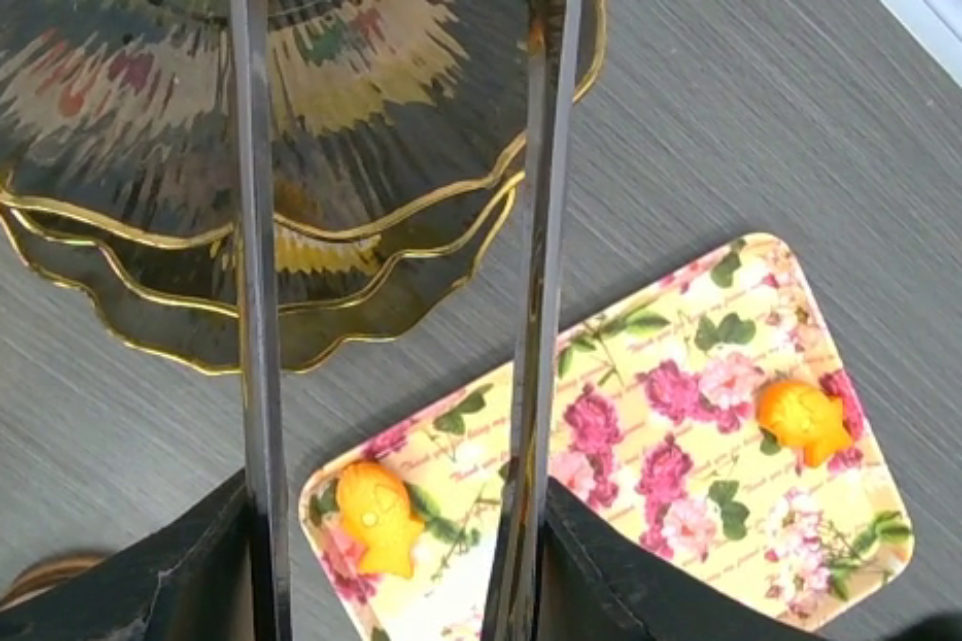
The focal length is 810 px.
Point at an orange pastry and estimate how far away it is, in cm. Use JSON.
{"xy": [806, 417], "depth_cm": 42.6}
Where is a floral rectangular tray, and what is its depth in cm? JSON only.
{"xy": [660, 444], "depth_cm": 43.1}
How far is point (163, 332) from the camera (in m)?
0.36
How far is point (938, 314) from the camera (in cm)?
46.2
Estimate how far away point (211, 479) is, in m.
0.40
